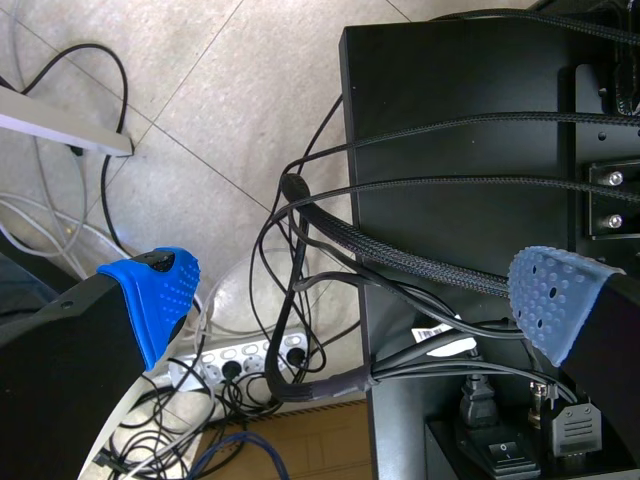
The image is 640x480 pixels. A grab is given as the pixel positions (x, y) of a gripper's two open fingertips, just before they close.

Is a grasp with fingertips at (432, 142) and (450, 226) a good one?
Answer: Yes

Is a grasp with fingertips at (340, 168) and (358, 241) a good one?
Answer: No

